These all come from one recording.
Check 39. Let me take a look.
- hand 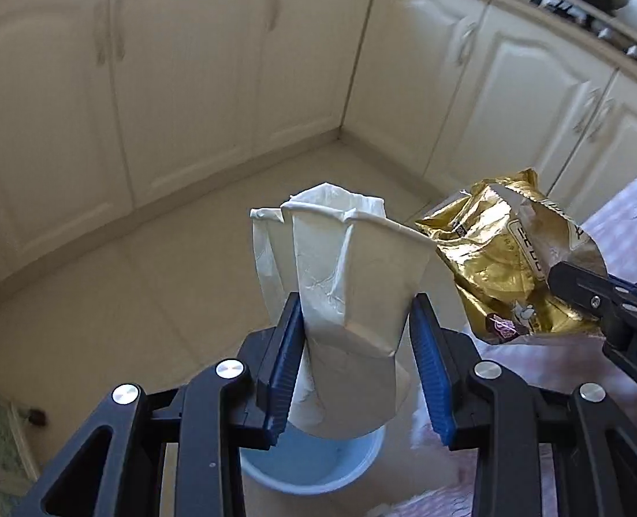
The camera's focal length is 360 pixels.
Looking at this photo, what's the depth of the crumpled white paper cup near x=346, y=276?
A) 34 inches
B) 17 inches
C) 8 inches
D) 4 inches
D
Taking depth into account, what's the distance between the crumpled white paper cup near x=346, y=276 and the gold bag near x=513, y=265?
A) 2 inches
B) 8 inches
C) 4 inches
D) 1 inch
C
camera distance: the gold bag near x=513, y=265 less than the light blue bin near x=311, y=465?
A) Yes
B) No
A
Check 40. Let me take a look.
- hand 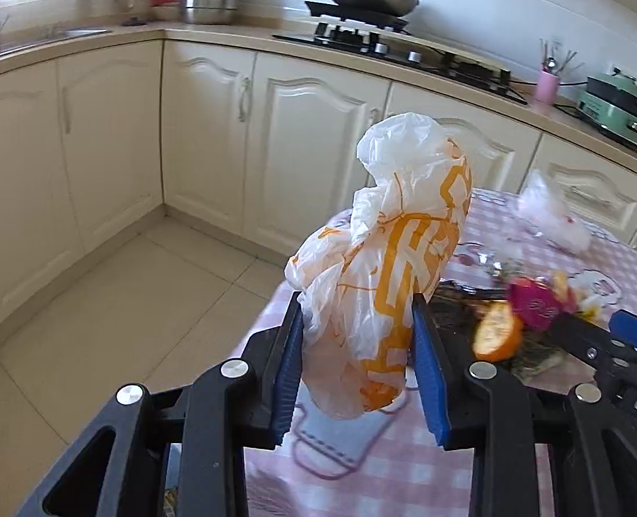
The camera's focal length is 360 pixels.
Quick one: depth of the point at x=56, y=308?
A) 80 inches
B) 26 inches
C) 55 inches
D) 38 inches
D
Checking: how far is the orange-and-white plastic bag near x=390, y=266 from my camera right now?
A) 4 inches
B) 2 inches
A
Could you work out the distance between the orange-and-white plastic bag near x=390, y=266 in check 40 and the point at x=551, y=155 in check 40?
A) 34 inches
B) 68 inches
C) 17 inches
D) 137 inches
A
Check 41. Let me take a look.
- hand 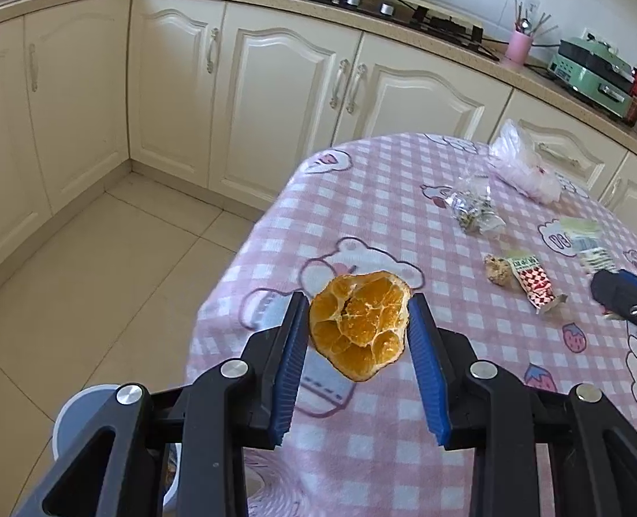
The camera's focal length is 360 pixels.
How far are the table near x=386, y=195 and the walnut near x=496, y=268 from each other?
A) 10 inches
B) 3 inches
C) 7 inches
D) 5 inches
D
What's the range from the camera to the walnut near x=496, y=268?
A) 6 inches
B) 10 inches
B
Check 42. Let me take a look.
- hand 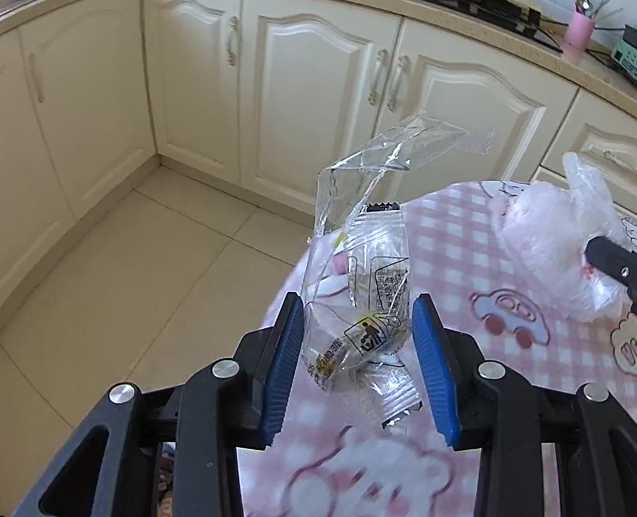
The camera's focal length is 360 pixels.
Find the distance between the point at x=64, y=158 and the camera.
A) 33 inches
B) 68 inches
A
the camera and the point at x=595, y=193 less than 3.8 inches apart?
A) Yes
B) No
B
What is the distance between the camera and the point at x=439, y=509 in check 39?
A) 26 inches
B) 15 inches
B
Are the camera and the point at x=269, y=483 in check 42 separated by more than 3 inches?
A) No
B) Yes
B
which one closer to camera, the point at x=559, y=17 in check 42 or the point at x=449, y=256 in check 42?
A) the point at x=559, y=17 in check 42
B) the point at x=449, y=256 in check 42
B
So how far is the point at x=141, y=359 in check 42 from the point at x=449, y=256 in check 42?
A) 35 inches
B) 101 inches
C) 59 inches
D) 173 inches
A
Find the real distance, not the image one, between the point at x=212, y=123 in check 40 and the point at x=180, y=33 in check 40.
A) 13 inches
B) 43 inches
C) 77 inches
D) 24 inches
A
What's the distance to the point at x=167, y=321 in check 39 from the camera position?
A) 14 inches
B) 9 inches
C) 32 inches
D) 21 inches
C
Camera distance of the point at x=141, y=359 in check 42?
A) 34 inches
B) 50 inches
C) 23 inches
A
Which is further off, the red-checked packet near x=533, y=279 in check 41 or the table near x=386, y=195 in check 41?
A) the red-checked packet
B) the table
B
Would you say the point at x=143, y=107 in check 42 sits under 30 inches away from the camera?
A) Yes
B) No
B
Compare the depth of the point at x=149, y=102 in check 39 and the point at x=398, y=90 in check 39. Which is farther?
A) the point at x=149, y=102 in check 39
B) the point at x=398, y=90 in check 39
B
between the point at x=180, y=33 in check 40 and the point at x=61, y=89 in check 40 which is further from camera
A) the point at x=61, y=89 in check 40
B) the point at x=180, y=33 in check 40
B
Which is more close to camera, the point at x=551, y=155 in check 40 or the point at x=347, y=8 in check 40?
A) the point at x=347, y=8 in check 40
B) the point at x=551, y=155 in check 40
B
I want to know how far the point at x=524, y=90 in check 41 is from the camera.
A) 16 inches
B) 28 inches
B
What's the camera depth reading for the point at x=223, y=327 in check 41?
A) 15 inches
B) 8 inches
B
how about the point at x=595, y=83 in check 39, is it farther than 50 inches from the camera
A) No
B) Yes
A
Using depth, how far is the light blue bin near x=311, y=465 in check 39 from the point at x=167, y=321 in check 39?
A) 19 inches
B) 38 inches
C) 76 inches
A
